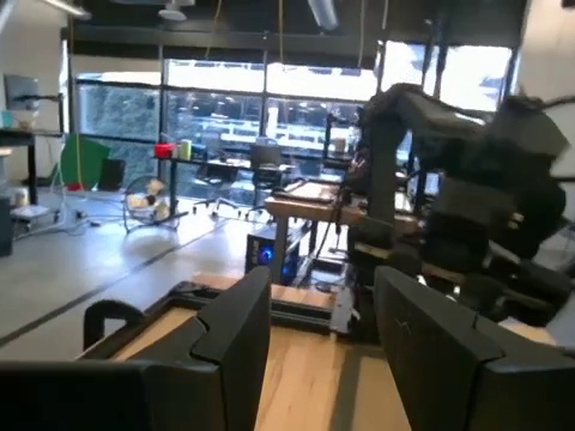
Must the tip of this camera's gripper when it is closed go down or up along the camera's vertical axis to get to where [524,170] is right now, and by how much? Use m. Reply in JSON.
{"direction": "up", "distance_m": 0.058}

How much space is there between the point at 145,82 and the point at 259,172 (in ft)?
6.891

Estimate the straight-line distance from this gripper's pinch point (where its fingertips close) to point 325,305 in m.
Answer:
0.694

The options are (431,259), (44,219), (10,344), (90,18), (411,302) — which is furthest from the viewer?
(90,18)

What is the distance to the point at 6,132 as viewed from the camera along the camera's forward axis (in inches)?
135.68

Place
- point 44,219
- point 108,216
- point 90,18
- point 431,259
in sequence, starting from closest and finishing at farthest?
point 431,259
point 44,219
point 108,216
point 90,18

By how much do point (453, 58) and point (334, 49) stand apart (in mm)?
1294

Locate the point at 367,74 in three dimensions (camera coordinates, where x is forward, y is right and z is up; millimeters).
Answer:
(4392, 902, 1592)

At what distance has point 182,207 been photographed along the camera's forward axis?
4757 millimetres

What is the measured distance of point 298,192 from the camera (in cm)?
233.1

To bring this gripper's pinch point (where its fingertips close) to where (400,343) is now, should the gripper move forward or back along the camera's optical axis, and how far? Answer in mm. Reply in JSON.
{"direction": "back", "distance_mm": 22}

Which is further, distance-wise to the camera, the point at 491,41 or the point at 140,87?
the point at 140,87

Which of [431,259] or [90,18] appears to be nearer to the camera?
[431,259]

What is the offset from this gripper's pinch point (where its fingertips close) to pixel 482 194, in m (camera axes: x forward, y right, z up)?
(0.219, 0.155, 0.038)

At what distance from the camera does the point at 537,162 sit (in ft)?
1.049

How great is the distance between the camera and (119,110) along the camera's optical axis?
16.527 ft

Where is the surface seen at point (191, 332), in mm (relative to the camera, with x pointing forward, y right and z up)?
(67, -17, -20)

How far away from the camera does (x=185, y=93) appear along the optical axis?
4868 mm

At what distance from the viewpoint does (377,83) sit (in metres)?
4.384

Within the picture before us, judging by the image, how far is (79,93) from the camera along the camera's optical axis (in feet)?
16.675

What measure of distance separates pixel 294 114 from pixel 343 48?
0.918 metres

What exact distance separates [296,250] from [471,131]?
2533 millimetres

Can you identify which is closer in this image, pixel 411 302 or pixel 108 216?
pixel 411 302

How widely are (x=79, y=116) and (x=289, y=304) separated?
5358 millimetres

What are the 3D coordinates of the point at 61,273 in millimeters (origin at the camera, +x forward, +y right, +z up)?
(2942, -1720, -443)

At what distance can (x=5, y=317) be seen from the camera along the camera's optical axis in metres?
2.265

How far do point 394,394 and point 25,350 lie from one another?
2117 millimetres
